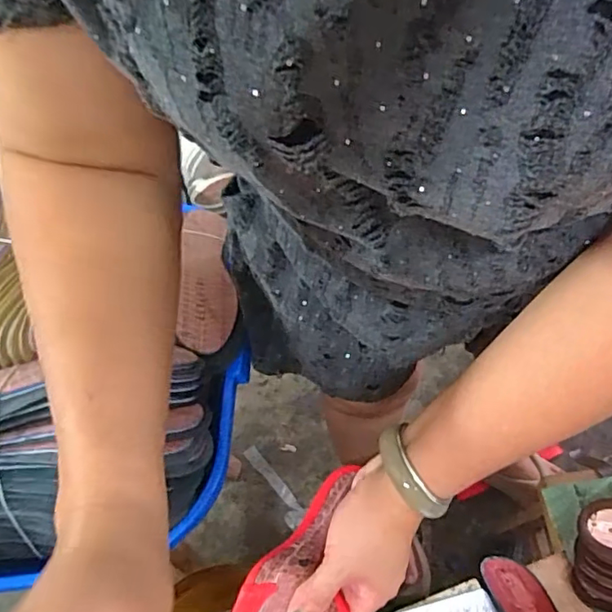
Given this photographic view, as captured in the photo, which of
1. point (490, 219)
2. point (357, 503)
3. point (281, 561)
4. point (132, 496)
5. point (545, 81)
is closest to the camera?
point (545, 81)

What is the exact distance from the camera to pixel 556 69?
17.1 cm

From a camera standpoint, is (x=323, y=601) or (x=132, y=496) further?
(x=323, y=601)

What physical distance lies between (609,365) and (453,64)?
17.3cm

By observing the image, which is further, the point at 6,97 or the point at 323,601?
the point at 323,601

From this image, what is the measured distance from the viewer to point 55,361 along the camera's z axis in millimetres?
314

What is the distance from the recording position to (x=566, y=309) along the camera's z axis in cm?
28.7

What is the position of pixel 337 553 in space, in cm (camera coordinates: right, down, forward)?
(2.1, 16.5, 35.2)

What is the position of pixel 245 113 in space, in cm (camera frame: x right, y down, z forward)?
(-2.0, -6.8, 22.0)

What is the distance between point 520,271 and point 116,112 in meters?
0.232

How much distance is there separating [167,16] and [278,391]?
118.6cm

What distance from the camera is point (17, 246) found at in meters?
0.345

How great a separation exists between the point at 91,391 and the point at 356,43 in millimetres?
208

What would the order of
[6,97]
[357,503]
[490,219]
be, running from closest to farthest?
[490,219], [6,97], [357,503]

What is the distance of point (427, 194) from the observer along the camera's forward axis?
0.241 meters

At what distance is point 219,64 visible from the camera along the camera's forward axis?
0.684 ft

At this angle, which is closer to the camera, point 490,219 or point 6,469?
point 490,219

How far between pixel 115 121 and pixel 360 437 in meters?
0.745

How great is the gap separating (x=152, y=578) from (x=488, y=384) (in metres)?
0.203

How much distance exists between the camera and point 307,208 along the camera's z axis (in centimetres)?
28.9

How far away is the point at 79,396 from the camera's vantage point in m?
0.300

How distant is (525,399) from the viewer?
299mm

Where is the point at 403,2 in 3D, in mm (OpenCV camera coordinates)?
(31, -89, 177)
